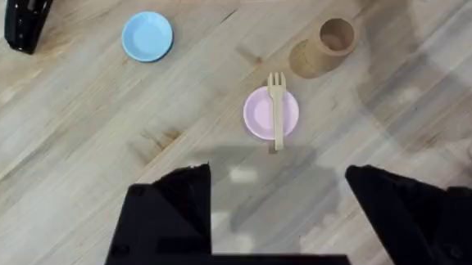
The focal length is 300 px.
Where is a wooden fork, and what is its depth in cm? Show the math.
Location: (277, 112)
Opposite edges: (276, 72), (276, 150)
Size in pixels = 150 − 72 = 78 px
Physical size ≈ 11.6 cm
Depth = focal length × physical size ÷ size in pixels = 300 × 11.6 ÷ 78 = 44.6 cm
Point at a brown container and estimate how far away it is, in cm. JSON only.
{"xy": [331, 40], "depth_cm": 43.3}
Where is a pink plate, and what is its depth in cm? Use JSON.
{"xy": [261, 116], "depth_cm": 43.9}
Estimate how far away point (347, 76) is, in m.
0.438
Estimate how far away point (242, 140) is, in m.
0.442
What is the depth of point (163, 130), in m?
0.453
